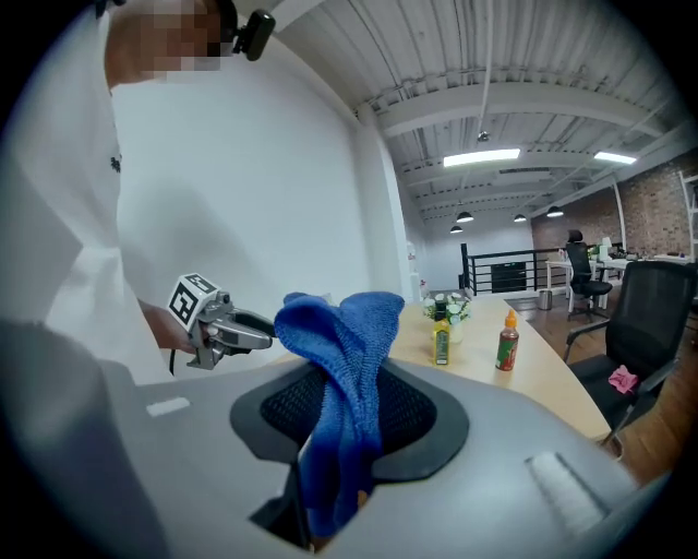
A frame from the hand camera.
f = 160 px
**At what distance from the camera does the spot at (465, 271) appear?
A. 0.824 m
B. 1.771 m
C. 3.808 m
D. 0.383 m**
C

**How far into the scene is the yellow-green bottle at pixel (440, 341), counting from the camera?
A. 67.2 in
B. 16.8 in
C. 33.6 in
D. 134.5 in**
B

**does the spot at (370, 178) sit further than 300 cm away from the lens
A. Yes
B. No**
B

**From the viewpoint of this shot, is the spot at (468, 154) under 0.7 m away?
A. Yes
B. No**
B

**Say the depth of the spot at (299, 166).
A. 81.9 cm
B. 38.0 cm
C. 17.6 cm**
A

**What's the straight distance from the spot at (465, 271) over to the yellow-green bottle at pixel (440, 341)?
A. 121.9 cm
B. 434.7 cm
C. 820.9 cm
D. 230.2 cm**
B

